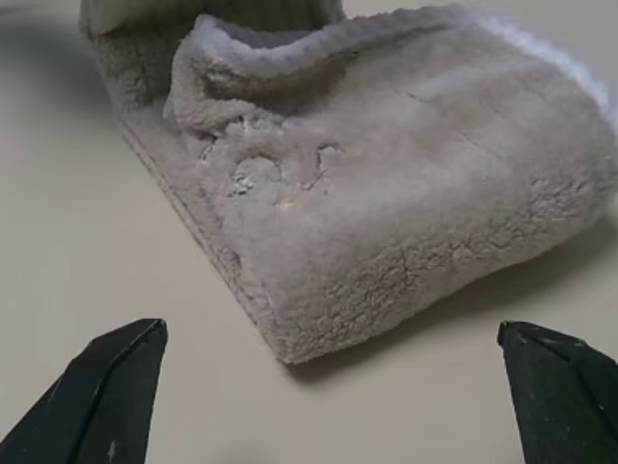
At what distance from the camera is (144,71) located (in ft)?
0.779

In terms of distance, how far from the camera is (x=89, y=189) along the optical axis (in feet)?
0.721

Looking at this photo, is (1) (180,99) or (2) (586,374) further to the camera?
(1) (180,99)

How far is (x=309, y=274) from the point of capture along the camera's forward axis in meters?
0.162

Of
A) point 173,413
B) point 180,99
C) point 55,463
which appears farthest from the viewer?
point 180,99

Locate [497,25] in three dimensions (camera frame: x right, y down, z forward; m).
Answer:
(0.062, -0.068, 0.220)

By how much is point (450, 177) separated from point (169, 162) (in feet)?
0.309

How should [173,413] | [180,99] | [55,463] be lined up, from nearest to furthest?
[55,463]
[173,413]
[180,99]

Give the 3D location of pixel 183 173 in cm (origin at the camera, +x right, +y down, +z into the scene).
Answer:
(-4.1, -1.9, 20.9)

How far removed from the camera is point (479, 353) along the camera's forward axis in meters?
0.174

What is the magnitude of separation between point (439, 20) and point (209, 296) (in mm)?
120

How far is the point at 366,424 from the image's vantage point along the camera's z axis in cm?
15.4

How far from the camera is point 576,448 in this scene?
0.300ft

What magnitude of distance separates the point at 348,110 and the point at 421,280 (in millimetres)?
61

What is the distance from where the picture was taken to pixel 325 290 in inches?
6.41

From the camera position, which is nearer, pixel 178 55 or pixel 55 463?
pixel 55 463

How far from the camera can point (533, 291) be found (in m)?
0.195

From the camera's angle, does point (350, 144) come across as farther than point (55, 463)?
Yes

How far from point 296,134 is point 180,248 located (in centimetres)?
5.1

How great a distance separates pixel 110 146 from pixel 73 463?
182 mm

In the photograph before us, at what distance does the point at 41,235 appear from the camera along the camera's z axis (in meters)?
0.200

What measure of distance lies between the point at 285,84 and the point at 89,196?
7.8 centimetres

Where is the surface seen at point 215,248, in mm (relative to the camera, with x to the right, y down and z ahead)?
(-28, 5, 187)
